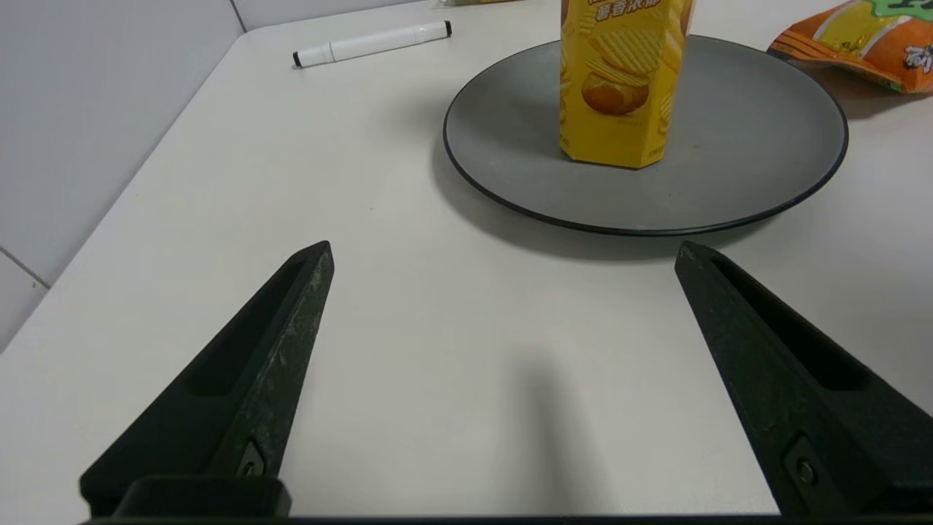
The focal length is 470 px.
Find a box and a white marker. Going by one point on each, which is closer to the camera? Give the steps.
Box: pixel (619, 80), depth ≈ 23.1 cm
White marker: pixel (371, 44), depth ≈ 45.1 cm
Depths: 23.1 < 45.1
Closer to the camera: box
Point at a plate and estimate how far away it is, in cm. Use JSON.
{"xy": [757, 146], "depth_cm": 26.5}
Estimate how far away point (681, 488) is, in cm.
16.0
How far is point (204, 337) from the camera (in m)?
0.236
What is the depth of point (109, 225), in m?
0.314
